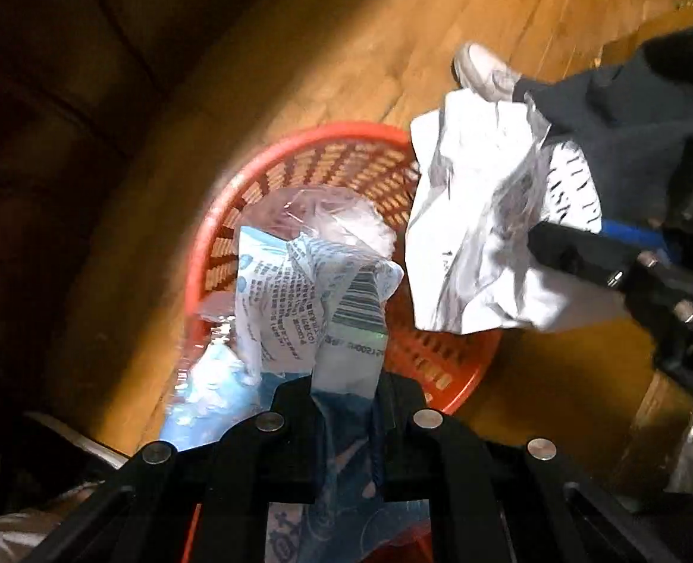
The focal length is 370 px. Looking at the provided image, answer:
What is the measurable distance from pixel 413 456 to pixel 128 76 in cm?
42.6

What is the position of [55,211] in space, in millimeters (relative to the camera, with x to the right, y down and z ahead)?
(-328, -75, 309)

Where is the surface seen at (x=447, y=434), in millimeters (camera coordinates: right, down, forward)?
(22, 34, 74)

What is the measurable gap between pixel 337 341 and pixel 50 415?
0.597 meters

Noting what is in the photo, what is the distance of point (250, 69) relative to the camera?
0.447 meters

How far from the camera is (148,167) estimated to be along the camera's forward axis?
42.6cm

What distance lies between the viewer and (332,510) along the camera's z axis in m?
0.087

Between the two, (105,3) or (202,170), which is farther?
(202,170)

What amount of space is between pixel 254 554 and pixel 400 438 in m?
0.042

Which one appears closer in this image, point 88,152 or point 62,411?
point 88,152

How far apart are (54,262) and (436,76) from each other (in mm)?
634

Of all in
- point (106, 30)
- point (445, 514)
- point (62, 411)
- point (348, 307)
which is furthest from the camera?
point (62, 411)

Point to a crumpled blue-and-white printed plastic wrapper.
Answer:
(298, 312)

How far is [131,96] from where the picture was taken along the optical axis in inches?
13.02

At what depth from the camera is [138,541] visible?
41mm

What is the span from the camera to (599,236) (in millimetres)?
116

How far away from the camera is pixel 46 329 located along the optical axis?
39.9 cm

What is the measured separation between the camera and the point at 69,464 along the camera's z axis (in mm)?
383
